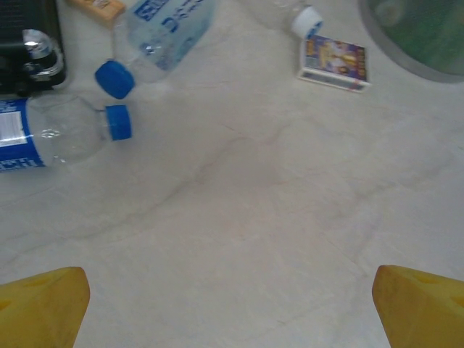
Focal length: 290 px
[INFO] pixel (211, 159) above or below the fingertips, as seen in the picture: above
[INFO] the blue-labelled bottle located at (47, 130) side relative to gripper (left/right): left
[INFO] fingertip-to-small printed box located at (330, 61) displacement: right by 12.2 cm, then up by 4.6 cm, then forward by 29.1 cm
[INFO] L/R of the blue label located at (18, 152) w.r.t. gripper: left
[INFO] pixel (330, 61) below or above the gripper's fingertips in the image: above
